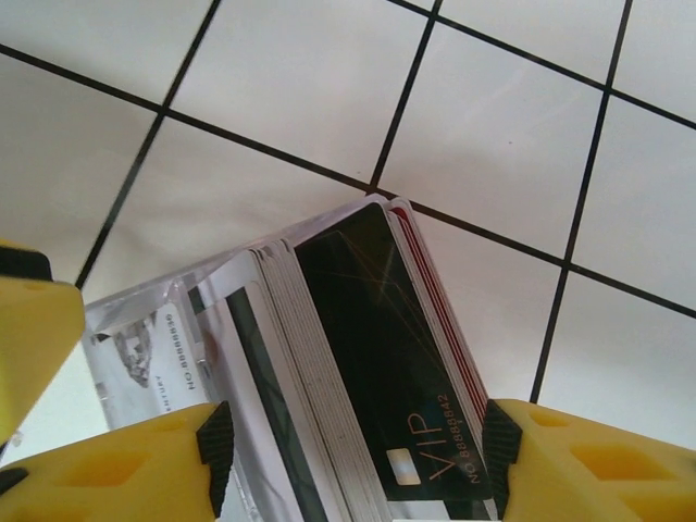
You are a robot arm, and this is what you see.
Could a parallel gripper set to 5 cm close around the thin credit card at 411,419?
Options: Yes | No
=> Yes
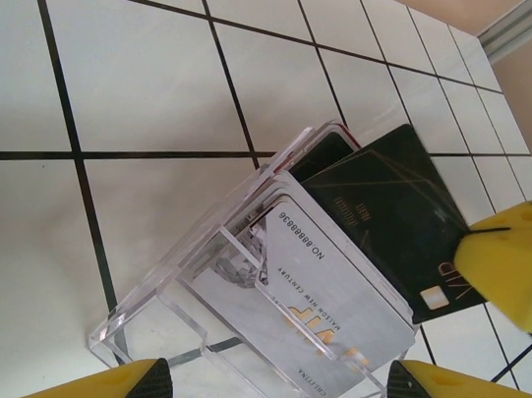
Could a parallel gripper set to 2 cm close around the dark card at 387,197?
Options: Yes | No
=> No
